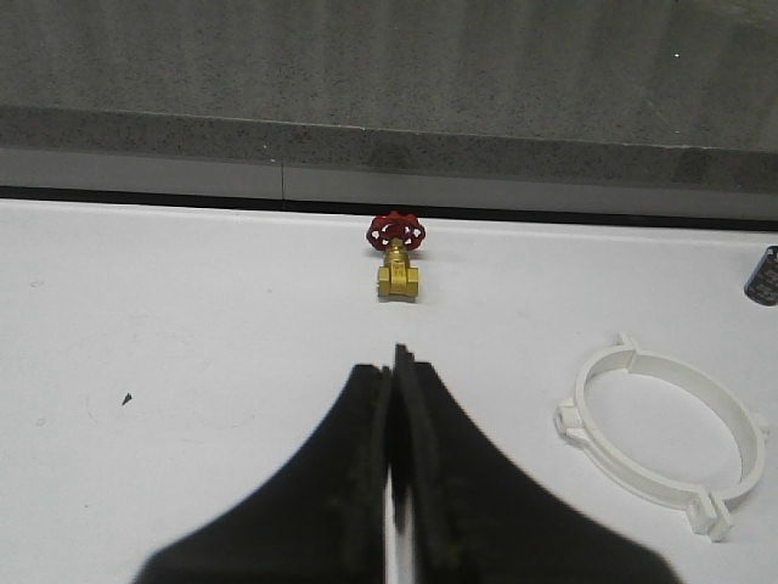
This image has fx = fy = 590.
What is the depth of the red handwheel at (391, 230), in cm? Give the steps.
Physical size ≈ 5.1 cm
Endpoints: (368, 230), (424, 230)
Apparent size = 424 - 368 = 56 px
Depth = focal length × physical size / apparent size = 590 × 5.1 / 56 = 53.7 cm
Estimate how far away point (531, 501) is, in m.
0.071
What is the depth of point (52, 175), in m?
0.568
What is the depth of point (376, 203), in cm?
60.1
